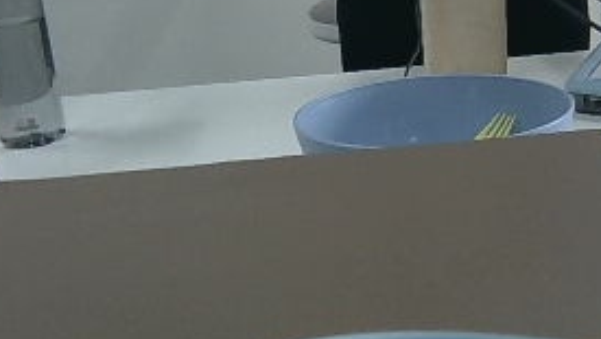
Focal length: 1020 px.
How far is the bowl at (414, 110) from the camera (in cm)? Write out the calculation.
Physical size ≈ 19.7 cm
Edges: (293, 121), (570, 97)
Apparent size = √((570 − 293)² + (121 − 97)²) = 278 px
Depth = focal length × physical size ÷ apparent size = 1020 × 19.7 ÷ 278 = 72.3 cm
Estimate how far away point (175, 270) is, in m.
0.466
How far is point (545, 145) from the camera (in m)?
0.597
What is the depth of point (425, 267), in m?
0.447
